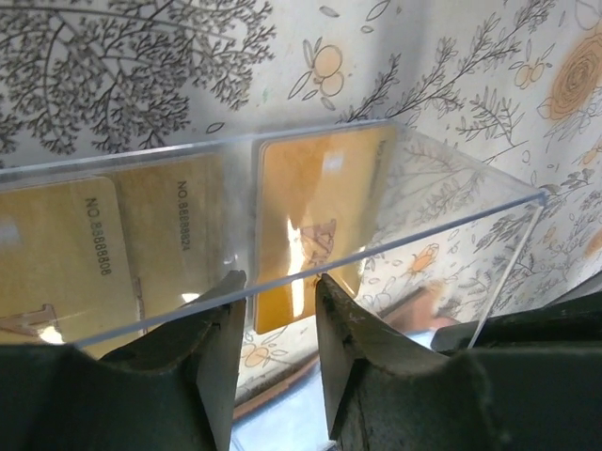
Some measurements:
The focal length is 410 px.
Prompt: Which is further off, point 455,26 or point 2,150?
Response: It's point 455,26.

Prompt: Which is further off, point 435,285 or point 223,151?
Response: It's point 435,285.

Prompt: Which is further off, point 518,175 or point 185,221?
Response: It's point 518,175.

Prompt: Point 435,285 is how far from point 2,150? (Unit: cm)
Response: Around 22.4 centimeters.

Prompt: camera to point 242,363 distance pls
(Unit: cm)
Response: Maybe 18.8 centimeters.

